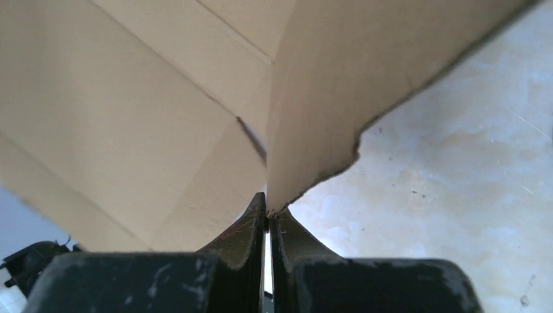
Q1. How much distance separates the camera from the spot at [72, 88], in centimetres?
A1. 26.9 centimetres.

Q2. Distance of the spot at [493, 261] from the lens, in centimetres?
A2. 15.7 centimetres.

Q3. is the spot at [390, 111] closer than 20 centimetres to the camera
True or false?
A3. True.

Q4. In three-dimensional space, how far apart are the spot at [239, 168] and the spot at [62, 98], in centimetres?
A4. 19.4 centimetres.

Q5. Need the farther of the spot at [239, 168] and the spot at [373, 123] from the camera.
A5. The spot at [239, 168].

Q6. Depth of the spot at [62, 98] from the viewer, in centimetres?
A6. 27.5 centimetres.

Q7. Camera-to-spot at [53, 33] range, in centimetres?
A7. 25.7 centimetres.

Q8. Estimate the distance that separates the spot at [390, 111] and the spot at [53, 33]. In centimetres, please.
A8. 30.0 centimetres.

